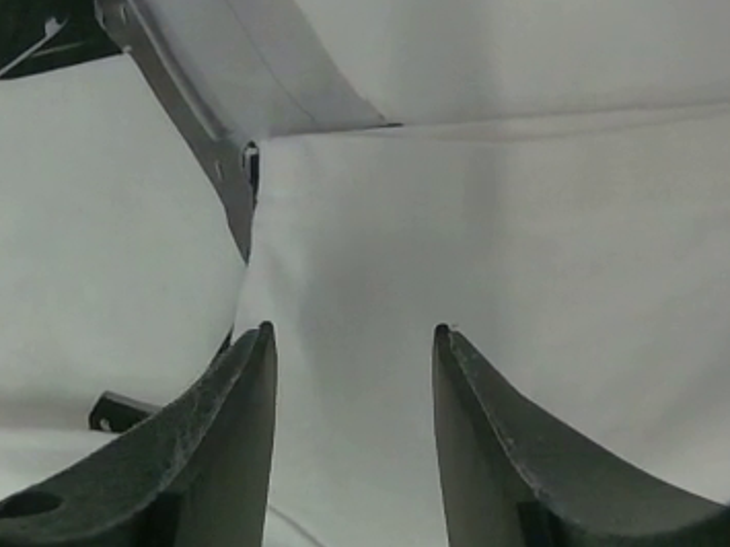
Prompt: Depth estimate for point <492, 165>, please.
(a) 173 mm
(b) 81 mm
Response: a

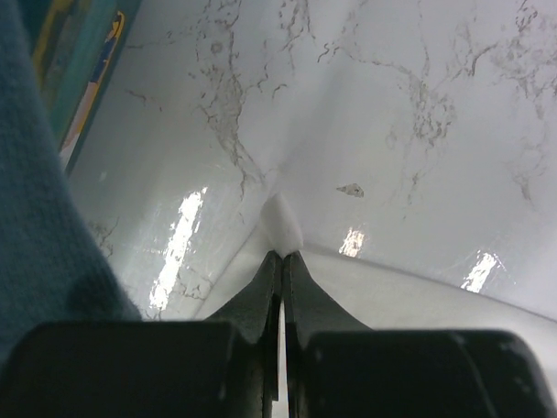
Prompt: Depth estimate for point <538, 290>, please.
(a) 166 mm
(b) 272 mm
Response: a

